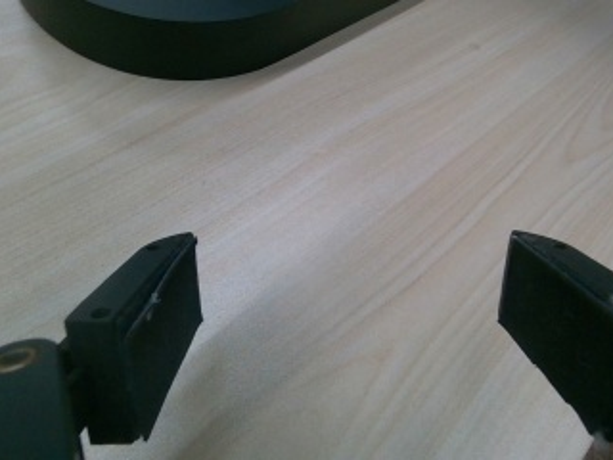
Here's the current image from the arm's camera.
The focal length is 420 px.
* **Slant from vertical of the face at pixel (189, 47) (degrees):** 1
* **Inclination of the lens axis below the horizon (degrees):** 61
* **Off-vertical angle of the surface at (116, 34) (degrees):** 1
